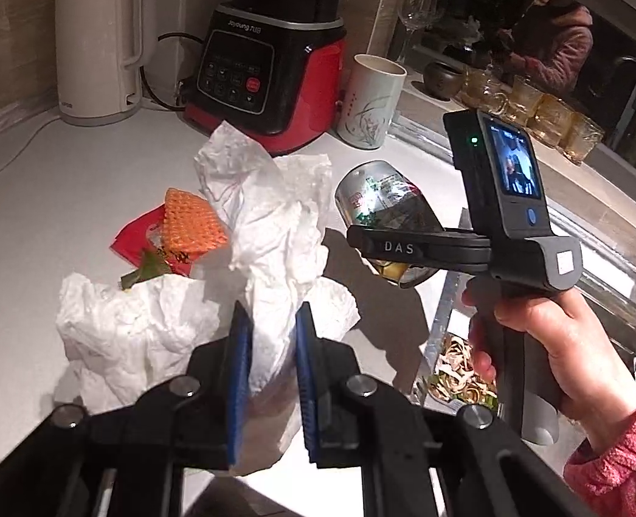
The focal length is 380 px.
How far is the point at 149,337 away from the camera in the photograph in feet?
0.46

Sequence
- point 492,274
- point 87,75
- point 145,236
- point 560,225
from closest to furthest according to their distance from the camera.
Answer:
1. point 492,274
2. point 145,236
3. point 87,75
4. point 560,225

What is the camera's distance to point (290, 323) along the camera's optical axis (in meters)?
0.12

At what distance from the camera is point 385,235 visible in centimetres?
24.0

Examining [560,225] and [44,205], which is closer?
[44,205]

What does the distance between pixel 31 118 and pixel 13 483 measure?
650 millimetres

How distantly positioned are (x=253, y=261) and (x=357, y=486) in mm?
222

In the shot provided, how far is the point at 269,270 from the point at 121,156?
42.5 centimetres

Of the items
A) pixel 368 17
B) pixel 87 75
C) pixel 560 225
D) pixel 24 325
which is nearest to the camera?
pixel 24 325

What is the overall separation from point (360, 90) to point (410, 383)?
409 millimetres

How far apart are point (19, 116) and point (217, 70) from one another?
1.167 feet

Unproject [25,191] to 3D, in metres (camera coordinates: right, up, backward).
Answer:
(-0.360, 0.078, -0.357)

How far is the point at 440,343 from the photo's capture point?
0.36 metres

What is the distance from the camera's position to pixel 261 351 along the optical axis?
0.389 feet

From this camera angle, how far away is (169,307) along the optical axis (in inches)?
5.99

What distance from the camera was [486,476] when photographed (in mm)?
56

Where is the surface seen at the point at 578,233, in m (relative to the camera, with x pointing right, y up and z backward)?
(0.485, 0.034, -0.571)

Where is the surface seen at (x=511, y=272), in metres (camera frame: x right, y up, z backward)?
(0.104, -0.009, -0.182)

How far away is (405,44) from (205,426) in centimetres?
77.3

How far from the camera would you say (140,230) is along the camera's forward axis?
0.35 meters

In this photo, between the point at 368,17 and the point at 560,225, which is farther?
the point at 560,225

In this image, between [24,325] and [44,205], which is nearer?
[24,325]

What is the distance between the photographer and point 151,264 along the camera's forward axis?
31.2 cm
